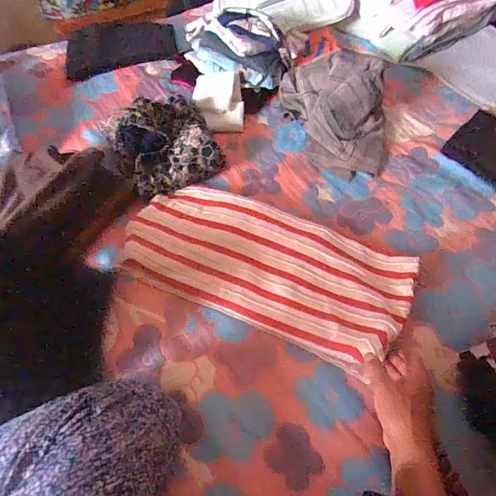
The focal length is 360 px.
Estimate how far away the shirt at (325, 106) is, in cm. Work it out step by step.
Edges: (344, 49), (344, 178)
Physical size ≈ 28.1 cm
Apparent size = 178 - 49 = 129 px
Depth = focal length * physical size / apparent size = 360 * 28.1 / 129 = 78.4 cm
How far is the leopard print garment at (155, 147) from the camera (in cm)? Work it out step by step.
Edges: (137, 97), (188, 186)
Physical size ≈ 20.7 cm
Apparent size = sqrt((188 - 137)^2 + (186 - 97)^2) = 103 px
Depth = focal length * physical size / apparent size = 360 * 20.7 / 103 = 72.3 cm
